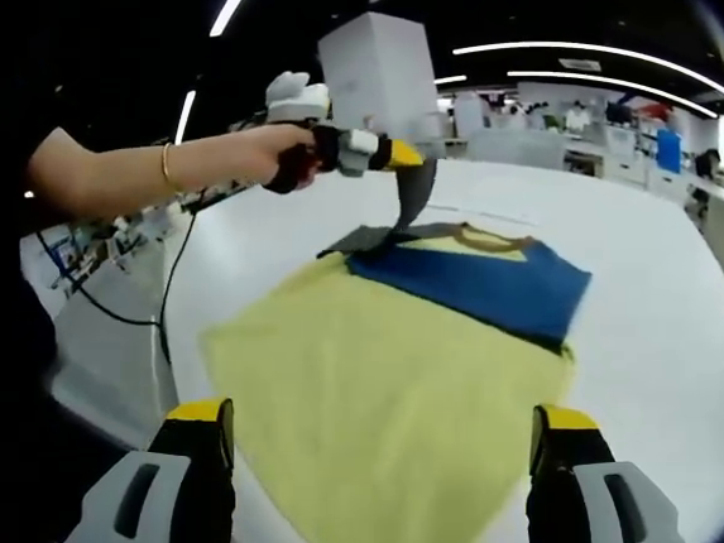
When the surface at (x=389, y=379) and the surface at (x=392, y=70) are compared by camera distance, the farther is the surface at (x=392, y=70).
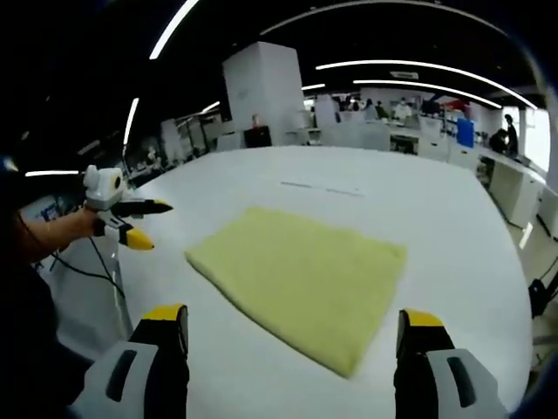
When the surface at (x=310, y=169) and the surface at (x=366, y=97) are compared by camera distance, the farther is the surface at (x=366, y=97).
